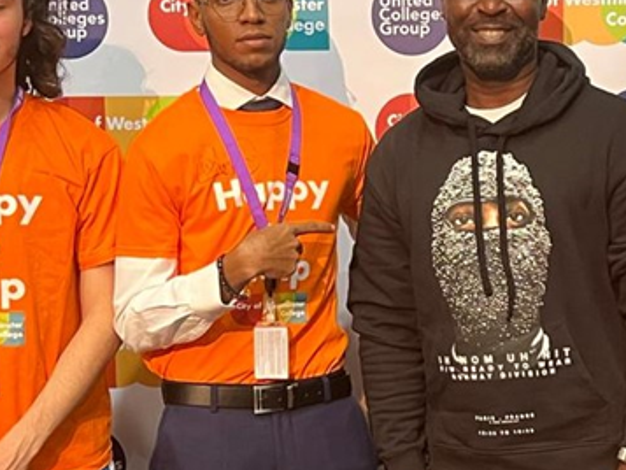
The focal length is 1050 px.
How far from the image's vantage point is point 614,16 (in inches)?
121

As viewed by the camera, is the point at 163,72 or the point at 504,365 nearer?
the point at 504,365

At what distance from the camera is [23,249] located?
2.32 meters

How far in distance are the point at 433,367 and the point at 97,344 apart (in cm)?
76

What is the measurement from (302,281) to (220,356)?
25 cm

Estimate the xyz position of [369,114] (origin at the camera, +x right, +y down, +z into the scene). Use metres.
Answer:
(0.17, -0.37, 3.20)

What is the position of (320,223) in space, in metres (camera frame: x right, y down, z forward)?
(0.02, -0.03, 2.36)

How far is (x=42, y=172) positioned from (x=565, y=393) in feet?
4.02

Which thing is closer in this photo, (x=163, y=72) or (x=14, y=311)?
(x=14, y=311)

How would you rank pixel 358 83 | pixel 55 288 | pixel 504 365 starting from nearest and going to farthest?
pixel 504 365 → pixel 55 288 → pixel 358 83

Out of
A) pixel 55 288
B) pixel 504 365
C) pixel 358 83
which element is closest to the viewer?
pixel 504 365

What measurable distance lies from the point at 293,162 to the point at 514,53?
64 centimetres

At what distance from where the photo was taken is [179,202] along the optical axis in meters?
2.42

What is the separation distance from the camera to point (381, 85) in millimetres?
3185

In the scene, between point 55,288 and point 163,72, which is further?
point 163,72

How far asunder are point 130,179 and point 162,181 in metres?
0.08

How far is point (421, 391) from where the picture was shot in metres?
2.14

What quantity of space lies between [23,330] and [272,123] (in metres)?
0.72

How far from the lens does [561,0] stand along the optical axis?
309 centimetres

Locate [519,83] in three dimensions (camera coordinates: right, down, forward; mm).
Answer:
(415, -304, 2072)

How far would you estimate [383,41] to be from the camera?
3163 millimetres

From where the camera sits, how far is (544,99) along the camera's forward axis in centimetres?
203

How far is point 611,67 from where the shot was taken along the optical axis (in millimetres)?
3100
